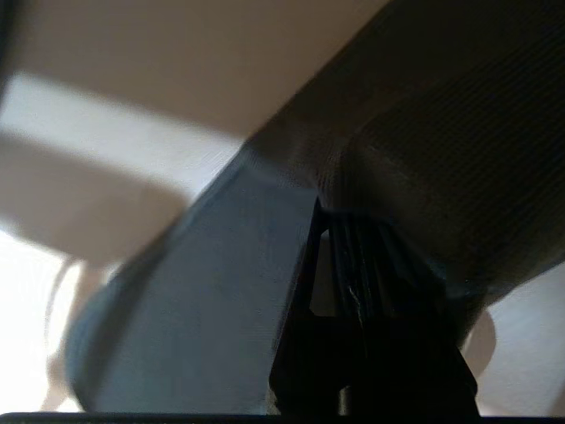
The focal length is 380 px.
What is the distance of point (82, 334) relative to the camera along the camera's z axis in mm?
246

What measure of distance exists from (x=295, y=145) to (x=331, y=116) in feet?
0.054

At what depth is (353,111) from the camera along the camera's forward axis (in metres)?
0.130

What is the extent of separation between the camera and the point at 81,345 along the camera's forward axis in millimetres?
247

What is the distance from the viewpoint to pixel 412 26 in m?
0.122

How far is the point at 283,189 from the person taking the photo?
0.142 m

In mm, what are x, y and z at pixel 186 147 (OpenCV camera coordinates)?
(-38, -25, 154)

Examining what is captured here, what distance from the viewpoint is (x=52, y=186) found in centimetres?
17.4

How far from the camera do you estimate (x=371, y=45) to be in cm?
12.6

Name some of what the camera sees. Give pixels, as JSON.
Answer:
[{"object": "slate-grey slipper", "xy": [208, 305]}]

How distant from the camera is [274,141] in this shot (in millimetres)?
140

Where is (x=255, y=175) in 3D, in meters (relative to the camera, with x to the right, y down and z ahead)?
(-0.010, -0.014, 0.145)
